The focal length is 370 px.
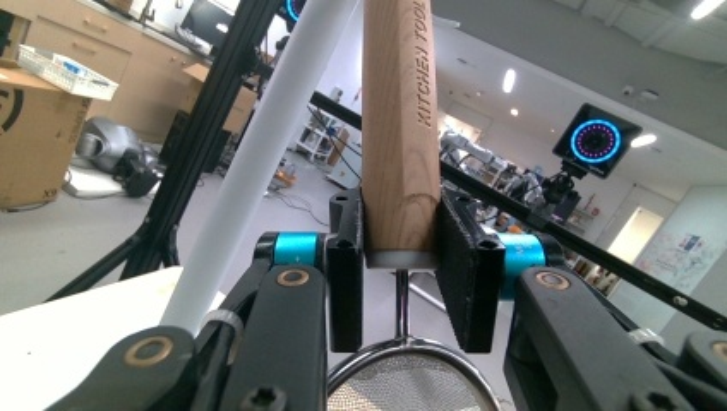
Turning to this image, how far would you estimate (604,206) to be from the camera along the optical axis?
5.37m

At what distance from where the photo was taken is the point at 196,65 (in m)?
2.81

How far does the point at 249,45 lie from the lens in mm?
1146

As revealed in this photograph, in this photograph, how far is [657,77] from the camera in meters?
4.57

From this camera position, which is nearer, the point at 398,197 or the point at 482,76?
the point at 398,197

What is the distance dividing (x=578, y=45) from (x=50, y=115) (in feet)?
17.90

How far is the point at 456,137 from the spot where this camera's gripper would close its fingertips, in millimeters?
2893

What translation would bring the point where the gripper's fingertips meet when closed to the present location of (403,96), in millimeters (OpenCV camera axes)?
(3, -41, 2)

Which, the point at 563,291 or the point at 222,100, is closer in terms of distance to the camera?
the point at 563,291

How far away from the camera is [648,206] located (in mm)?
5126

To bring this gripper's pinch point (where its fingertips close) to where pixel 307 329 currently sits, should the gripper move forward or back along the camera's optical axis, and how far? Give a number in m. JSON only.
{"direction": "back", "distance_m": 0.056}

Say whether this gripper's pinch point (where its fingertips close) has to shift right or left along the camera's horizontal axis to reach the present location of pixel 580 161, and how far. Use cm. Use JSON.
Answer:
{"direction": "right", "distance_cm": 45.8}

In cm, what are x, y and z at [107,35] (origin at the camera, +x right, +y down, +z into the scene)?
(-161.8, -107.6, 232.6)

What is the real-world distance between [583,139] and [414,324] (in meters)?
1.85

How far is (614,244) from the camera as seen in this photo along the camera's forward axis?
5315 millimetres

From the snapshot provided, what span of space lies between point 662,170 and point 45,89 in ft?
20.34

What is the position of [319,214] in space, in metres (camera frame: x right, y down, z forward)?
(-0.425, 0.090, 3.605)

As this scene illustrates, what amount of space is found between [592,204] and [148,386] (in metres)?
6.35

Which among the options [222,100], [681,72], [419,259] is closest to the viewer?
[419,259]

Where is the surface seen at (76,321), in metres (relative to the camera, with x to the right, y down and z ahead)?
(-0.336, 0.135, 0.431)

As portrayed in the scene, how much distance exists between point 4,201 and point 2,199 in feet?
0.03

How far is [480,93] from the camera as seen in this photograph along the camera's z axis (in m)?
5.23

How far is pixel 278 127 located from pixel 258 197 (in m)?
0.03

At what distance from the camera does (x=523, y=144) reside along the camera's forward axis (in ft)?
16.88

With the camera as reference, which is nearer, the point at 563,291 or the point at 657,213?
the point at 563,291

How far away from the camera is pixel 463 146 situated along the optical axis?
2.80m

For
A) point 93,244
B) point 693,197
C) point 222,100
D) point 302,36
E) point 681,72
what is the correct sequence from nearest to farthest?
1. point 302,36
2. point 222,100
3. point 93,244
4. point 681,72
5. point 693,197
